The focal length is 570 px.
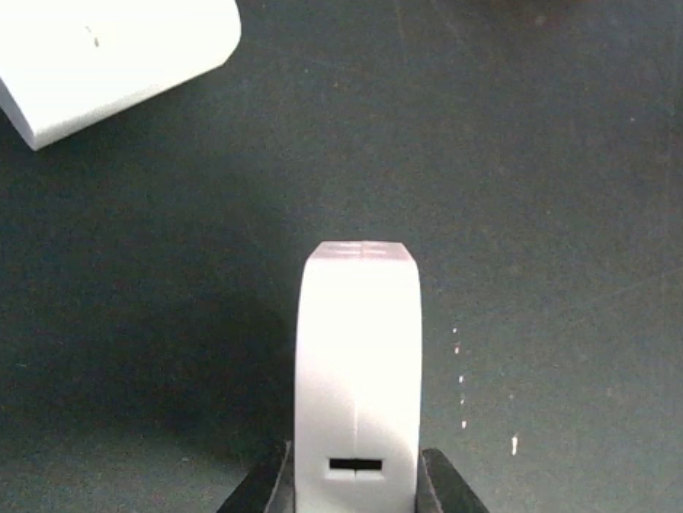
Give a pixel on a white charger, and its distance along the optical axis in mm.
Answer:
[74, 16], 93 mm

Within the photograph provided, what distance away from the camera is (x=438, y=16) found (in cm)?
16.1

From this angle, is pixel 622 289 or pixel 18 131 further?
pixel 622 289

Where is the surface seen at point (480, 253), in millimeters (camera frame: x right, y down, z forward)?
(40, -1, 163)

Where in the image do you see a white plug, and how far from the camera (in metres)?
(353,365), 0.077 metres

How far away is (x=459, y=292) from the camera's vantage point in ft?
0.52

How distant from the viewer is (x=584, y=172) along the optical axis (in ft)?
0.60

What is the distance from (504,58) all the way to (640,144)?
6.5 cm

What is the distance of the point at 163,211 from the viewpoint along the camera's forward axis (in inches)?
4.88

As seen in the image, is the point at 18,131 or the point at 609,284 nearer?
the point at 18,131

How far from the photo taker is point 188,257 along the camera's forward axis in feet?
0.41

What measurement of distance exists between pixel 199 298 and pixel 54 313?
0.03 m

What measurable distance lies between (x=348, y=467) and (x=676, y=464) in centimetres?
17.4

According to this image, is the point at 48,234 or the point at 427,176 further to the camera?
the point at 427,176

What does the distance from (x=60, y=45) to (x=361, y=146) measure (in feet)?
0.24

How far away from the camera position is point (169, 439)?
12.1 centimetres

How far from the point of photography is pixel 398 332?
80mm

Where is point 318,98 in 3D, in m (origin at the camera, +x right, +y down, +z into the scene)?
(-0.006, -0.039, 0.143)

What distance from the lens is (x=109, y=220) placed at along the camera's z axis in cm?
11.9
